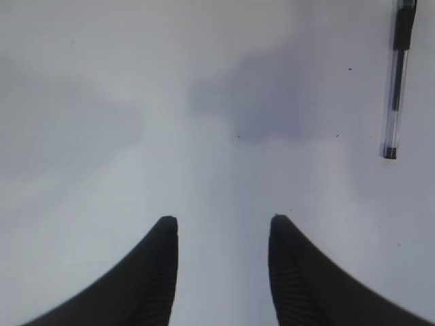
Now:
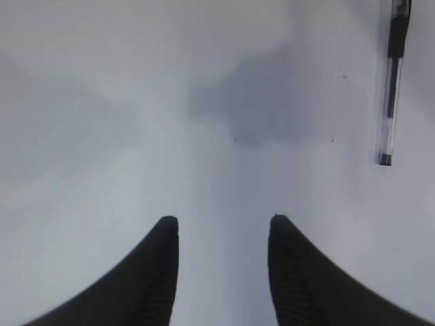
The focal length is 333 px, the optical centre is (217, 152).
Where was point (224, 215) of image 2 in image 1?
[228, 209]
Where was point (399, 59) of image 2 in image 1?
[405, 51]
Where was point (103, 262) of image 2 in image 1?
[107, 256]
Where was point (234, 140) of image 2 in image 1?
[238, 134]
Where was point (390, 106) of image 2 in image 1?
[395, 99]
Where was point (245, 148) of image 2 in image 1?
[249, 141]
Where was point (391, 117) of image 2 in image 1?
[396, 109]
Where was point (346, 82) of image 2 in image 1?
[351, 75]
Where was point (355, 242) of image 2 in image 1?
[360, 236]
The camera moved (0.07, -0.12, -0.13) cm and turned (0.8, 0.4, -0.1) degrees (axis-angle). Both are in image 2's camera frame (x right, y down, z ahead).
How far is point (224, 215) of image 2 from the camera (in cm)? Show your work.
Match in image 1: (228, 209)
Lens distortion: small
Corrected for the turn = (228, 209) rotated by (-0.8, -0.4, 0.1) degrees = (226, 214)
Parallax in x = 226 − 224 = 2 px, too small to triangulate
Depth by eye ≈ 25.2 cm
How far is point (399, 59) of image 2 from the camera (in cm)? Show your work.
Match in image 1: (405, 51)
Lens distortion: small
Corrected for the turn = (405, 51) rotated by (-0.8, -0.4, 0.1) degrees = (401, 57)
Parallax in x = 401 − 399 = 2 px, too small to triangulate
Depth by eye ≈ 26.2 cm
